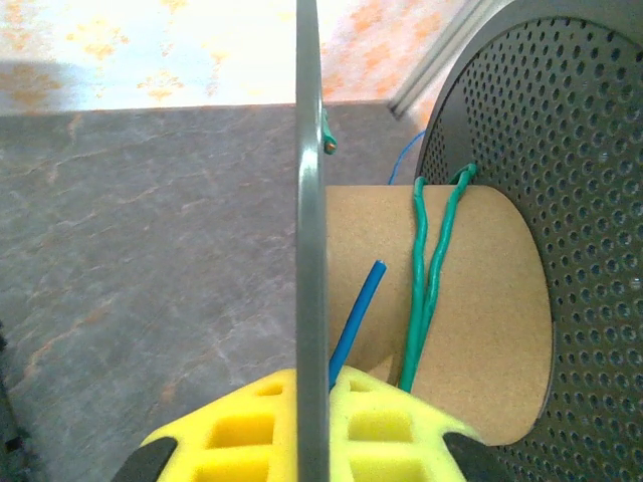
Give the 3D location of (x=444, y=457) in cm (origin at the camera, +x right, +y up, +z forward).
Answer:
(1.9, -3.2, 5.8)

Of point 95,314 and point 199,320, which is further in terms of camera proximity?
point 199,320

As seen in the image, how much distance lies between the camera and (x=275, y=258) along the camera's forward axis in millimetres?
493

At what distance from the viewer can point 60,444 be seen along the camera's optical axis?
1.031 ft

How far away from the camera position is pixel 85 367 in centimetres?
34.7

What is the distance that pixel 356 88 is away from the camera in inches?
28.27

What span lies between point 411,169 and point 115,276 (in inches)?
20.60

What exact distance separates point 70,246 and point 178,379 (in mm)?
171

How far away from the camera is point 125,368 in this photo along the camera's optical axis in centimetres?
36.0

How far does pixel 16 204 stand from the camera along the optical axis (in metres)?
0.388

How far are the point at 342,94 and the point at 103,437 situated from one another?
618mm

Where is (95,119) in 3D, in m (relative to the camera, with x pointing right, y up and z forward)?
(-0.267, 0.148, 0.475)

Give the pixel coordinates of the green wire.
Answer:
(428, 300)

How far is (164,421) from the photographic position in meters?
0.354

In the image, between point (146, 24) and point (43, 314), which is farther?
point (146, 24)

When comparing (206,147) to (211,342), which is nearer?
(211,342)

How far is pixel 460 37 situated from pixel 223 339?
0.636 metres

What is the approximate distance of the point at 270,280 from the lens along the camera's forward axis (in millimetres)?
475
